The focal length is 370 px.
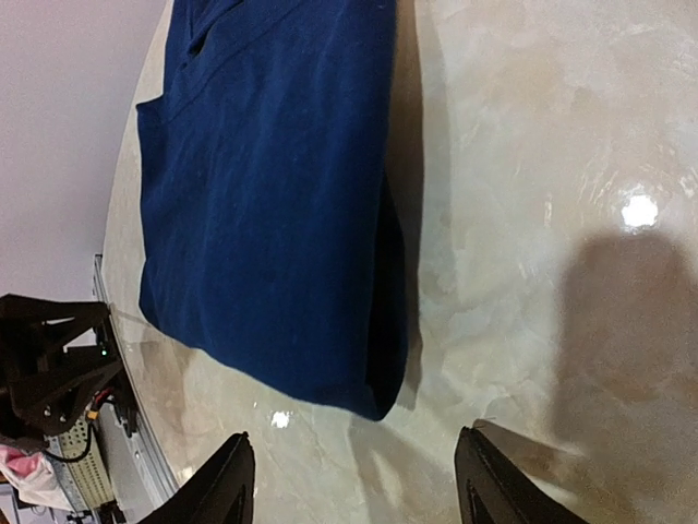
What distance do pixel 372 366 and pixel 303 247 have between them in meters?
0.041

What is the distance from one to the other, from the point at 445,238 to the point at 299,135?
0.059 metres

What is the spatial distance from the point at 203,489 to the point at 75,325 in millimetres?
233

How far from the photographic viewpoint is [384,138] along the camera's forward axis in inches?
3.96

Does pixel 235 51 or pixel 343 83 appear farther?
pixel 235 51

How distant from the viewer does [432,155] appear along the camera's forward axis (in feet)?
0.367

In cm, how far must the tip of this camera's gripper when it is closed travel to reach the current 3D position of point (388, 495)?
4.5

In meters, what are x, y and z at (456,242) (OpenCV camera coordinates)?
(0.031, -0.005, 0.106)

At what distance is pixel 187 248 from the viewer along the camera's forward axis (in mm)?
205

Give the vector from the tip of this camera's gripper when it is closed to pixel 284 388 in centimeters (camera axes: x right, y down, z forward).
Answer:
(-2.4, -1.0, 2.6)

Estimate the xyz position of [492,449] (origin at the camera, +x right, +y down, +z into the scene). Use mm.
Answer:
(34, 45, 77)

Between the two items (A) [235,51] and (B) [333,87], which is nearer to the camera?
(B) [333,87]

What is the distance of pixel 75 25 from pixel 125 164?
0.222 m

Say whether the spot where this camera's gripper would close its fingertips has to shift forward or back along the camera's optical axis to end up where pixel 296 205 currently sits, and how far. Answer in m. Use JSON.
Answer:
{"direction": "forward", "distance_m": 0.026}

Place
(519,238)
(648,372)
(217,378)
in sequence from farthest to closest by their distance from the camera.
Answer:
(217,378) > (519,238) > (648,372)

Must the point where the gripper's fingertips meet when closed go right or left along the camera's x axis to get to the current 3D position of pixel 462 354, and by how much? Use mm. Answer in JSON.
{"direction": "right", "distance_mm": 32}

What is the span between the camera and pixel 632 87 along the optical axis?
69 millimetres

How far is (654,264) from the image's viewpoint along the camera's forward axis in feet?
0.223

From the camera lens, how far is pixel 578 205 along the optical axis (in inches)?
3.22

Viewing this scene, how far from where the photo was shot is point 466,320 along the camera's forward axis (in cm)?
10.3

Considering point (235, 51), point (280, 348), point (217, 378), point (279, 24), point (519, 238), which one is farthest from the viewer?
point (217, 378)

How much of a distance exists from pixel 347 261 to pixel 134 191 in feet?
1.165

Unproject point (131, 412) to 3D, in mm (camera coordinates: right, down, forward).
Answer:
(-254, 175, 356)

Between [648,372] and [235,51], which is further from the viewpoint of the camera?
[235,51]

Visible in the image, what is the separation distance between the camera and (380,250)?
114 mm

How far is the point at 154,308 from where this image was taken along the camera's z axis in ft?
0.803

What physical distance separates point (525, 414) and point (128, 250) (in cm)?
40.3
